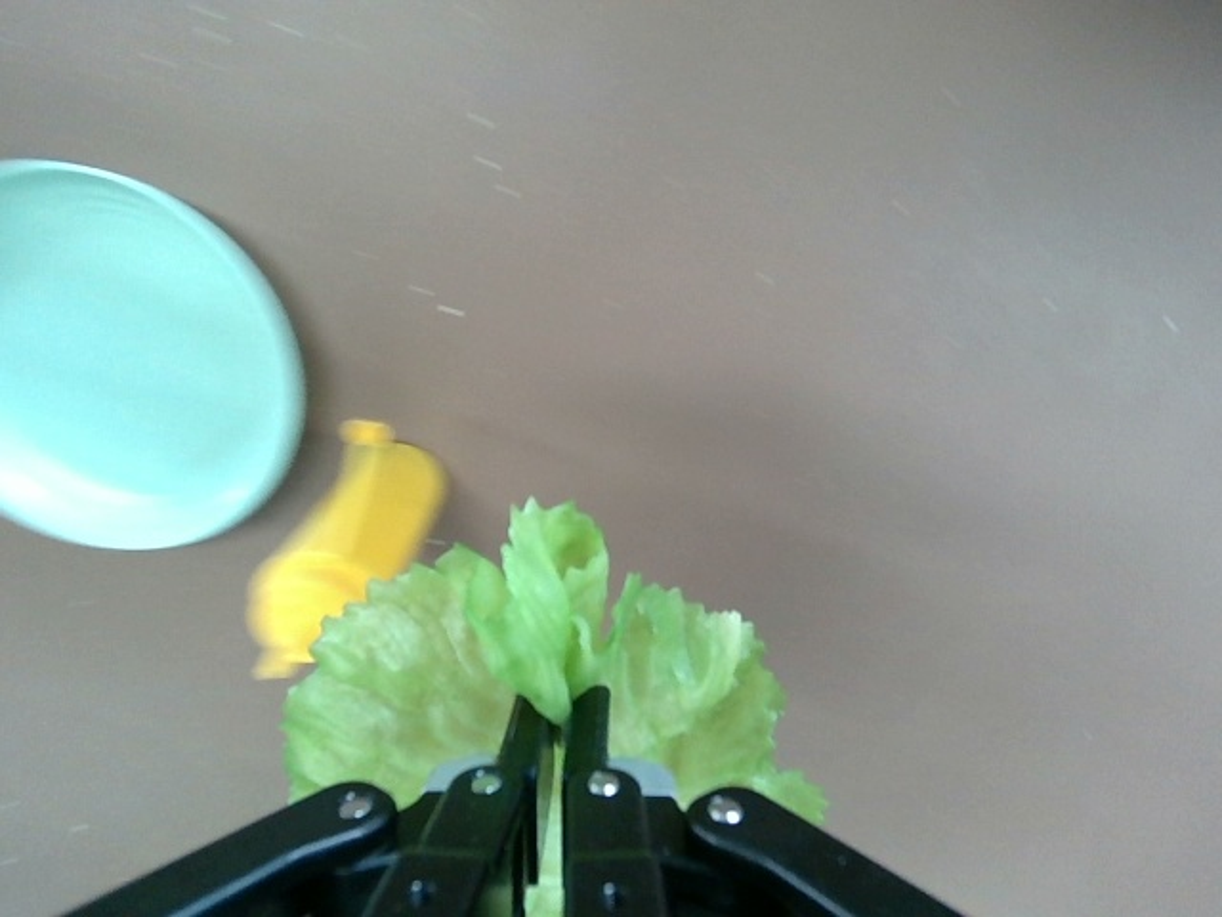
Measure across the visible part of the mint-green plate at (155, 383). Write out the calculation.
Physical size ≈ 19.1 cm
Edges: (152, 190), (152, 547)
Size in the image = 547 - 190 = 357 px
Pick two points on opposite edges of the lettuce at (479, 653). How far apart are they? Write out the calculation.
Physical size ≈ 10.7 cm
Edges: (315, 647), (763, 664)
Size in the image = sqrt((763 - 315)^2 + (664 - 647)^2) = 448 px
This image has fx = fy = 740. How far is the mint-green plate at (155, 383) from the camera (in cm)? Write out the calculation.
Distance from the camera = focal length * physical size / size in the image = 740 * 19.1 / 357 = 39.6 cm
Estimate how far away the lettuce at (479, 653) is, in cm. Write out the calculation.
Distance from the camera = focal length * physical size / size in the image = 740 * 10.7 / 448 = 17.7 cm
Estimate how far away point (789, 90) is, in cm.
36.2
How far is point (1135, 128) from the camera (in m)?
0.374
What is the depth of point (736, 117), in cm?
36.5
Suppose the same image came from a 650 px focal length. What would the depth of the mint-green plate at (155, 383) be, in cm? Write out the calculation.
Distance from the camera = focal length * physical size / size in the image = 650 * 19.1 / 357 = 34.8 cm
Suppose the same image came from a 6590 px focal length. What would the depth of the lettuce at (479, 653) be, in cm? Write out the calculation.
Distance from the camera = focal length * physical size / size in the image = 6590 * 10.7 / 448 = 157.4 cm
